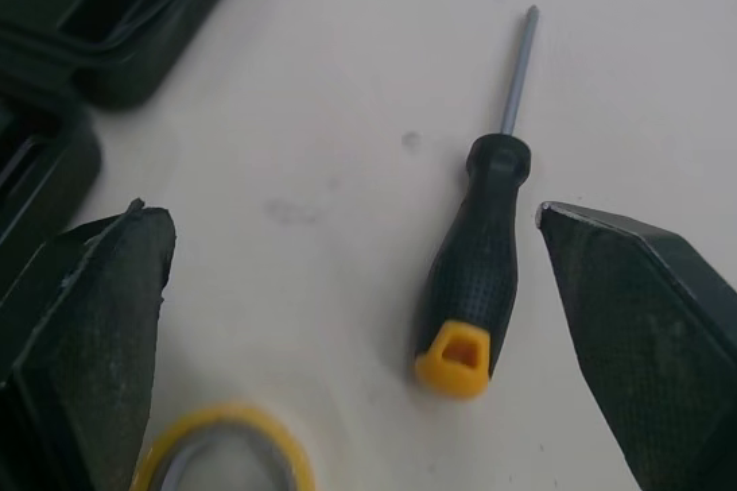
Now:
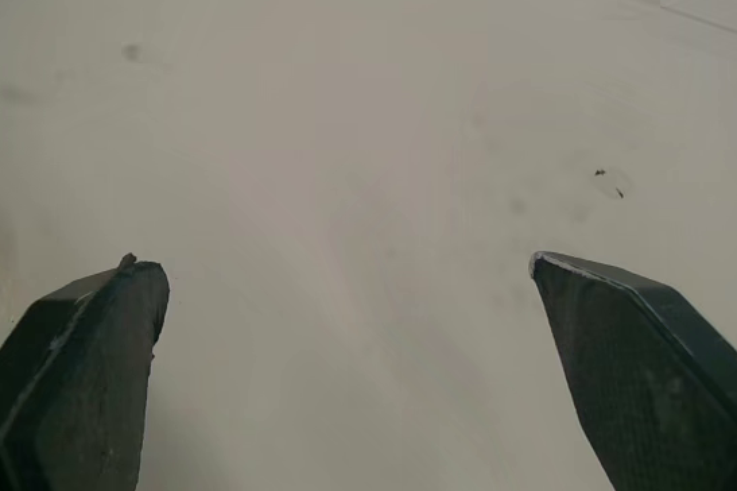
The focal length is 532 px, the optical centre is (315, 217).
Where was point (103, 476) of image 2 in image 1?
on the gripper
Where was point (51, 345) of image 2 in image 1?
on the gripper
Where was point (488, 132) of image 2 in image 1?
out of view
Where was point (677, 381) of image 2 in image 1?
on the gripper
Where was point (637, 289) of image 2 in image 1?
on the gripper
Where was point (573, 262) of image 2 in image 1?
on the gripper
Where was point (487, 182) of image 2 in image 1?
out of view
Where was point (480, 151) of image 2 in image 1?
out of view
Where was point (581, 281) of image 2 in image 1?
on the gripper
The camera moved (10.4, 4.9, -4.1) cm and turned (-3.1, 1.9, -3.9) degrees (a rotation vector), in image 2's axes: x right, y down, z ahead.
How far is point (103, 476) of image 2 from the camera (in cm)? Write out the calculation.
Match in image 1: it moves with the camera, so can't triangulate
Depth ~ 6.6 cm
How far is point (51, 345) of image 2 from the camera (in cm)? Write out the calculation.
Match in image 1: it moves with the camera, so can't triangulate
Depth ~ 6.3 cm
